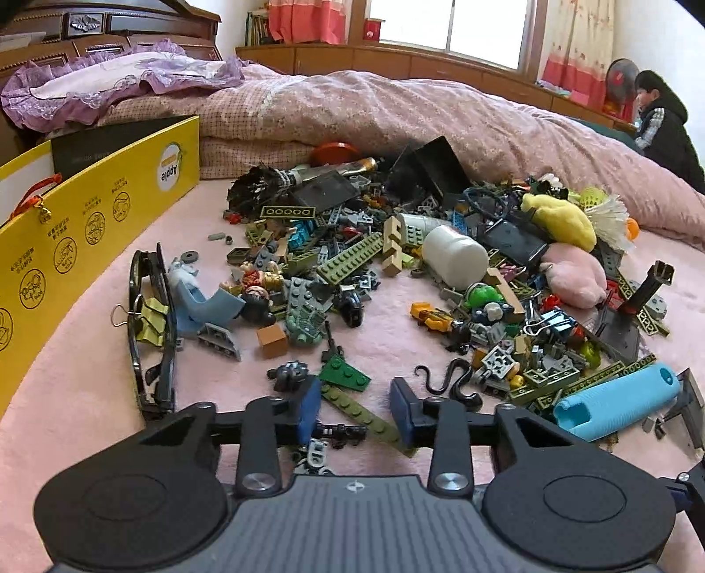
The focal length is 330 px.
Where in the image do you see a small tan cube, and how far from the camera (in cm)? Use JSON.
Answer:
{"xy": [272, 340], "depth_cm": 17.0}

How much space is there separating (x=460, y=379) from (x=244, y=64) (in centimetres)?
83.6

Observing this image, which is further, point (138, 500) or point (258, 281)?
point (258, 281)

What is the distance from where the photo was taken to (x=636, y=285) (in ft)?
0.894

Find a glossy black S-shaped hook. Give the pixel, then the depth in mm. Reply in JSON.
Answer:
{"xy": [454, 381], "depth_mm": 177}

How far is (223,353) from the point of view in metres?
0.173

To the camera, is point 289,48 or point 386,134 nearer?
point 386,134

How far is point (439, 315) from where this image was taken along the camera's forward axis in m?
0.204

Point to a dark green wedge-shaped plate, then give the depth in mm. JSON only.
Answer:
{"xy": [345, 375], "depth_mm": 166}

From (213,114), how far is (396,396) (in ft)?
1.374

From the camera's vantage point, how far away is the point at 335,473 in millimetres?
130

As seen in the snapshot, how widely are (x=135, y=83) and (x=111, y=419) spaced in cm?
46.6

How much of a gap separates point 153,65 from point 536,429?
880 millimetres

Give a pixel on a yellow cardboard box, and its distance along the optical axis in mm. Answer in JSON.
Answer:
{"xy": [84, 229], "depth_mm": 184}

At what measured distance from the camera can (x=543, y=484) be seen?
51 millimetres

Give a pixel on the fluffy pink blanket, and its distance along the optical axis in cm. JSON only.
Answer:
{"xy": [88, 388], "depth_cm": 13.8}

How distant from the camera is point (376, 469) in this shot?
13.3cm

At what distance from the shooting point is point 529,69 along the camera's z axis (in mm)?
1976

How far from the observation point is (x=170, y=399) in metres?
0.128

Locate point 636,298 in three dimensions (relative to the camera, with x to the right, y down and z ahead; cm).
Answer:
(24.3, -0.8, 20.8)

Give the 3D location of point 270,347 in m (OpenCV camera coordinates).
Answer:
(-0.046, 0.021, 0.171)

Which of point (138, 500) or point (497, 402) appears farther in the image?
point (497, 402)
